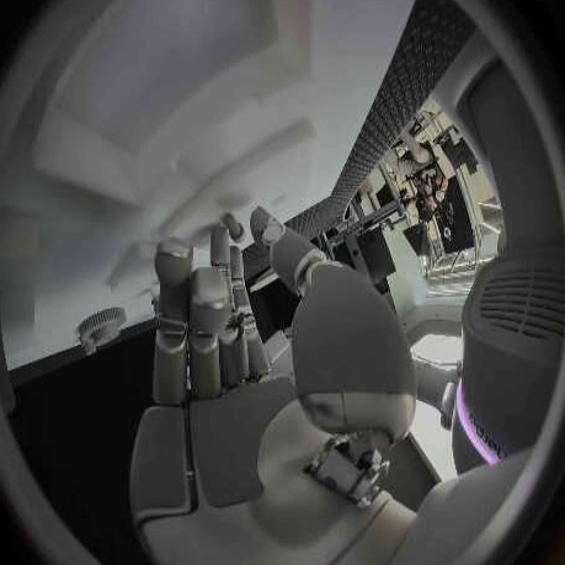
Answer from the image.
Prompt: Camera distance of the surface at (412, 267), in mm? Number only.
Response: 2748

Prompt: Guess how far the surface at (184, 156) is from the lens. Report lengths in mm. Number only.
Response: 53

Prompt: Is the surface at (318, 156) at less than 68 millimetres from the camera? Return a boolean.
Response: false

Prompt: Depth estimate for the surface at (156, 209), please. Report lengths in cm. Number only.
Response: 6.8

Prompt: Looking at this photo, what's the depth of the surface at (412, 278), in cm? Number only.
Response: 277.0

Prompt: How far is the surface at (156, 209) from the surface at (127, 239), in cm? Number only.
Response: 2.5

